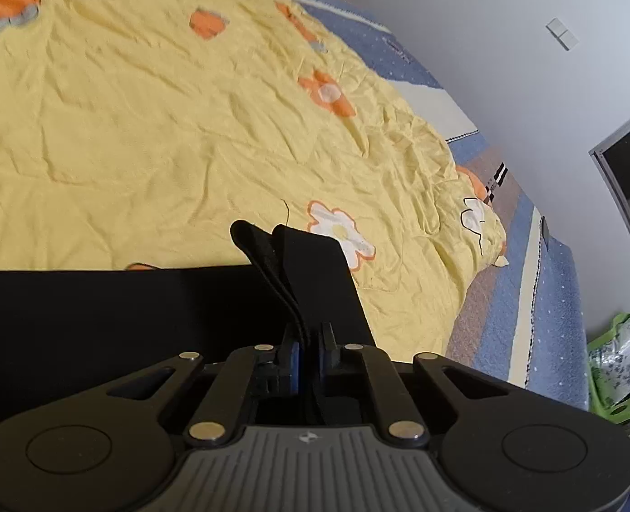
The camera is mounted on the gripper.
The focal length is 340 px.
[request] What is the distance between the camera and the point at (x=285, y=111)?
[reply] 30.9 cm.
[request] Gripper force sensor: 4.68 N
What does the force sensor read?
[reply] 4.68 N
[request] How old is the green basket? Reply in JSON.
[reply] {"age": null, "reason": "can't tell from the photo"}
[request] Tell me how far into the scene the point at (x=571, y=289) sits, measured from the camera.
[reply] Roughly 86.2 cm.
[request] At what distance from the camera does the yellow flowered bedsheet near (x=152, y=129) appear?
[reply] It's 20.4 cm away.
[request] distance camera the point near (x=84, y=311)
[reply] 12.9 cm, roughly.
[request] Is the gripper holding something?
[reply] Yes, it is holding some black fabric.
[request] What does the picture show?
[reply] A gripper is pinching up a fold of black fabric lying on a yellow flowered cloth, with blue striped fabric beside it.
